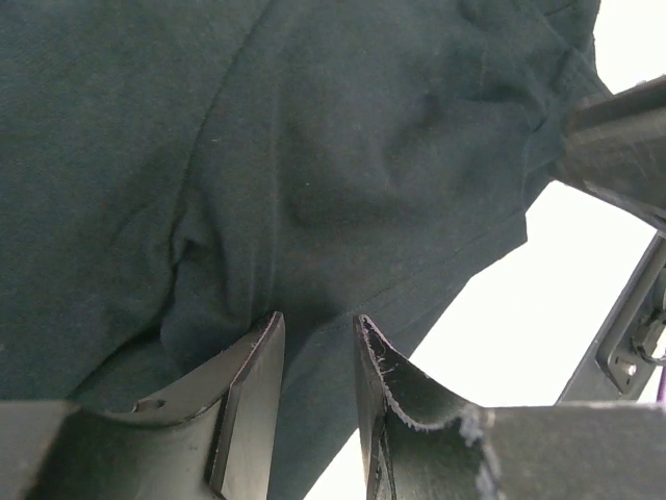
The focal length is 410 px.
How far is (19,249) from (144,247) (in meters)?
0.03

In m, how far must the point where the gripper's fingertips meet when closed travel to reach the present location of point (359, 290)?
0.03

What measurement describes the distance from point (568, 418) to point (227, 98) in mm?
111

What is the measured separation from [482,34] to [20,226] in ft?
0.61

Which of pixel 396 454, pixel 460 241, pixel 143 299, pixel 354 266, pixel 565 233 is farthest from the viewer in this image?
pixel 565 233

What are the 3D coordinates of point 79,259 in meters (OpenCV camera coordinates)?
(-0.074, 0.002, 0.113)

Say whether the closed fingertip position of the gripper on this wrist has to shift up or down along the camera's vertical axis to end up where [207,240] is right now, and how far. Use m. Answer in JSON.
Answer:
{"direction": "up", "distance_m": 0.028}

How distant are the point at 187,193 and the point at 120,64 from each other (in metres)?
0.04

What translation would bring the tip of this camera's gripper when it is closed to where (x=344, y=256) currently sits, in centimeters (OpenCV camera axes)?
(1.0, -2.3, 0.8)

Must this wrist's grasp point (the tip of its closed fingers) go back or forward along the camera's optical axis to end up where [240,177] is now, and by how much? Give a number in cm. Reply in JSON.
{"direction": "back", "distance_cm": 2.8}

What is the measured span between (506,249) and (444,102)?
8.6cm

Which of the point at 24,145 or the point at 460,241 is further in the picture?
the point at 460,241

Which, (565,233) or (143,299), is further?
(565,233)

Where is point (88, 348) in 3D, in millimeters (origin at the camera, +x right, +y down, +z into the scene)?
(-75, 28, 120)

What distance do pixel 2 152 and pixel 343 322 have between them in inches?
4.78

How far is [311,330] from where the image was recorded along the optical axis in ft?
0.52

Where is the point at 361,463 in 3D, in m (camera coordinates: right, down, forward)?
(0.011, 0.107, 0.205)

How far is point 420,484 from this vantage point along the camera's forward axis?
5.0 cm

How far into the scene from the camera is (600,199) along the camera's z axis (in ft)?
0.42

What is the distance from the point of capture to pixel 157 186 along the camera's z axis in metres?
0.12

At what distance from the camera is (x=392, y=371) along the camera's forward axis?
8.9 cm

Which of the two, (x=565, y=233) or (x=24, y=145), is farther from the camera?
(x=565, y=233)

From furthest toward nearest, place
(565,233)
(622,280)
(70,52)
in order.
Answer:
(622,280) → (565,233) → (70,52)

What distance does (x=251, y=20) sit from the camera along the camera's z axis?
0.11 m

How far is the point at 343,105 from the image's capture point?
0.457 ft

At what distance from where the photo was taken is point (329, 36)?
131mm

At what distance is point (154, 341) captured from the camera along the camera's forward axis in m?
0.13
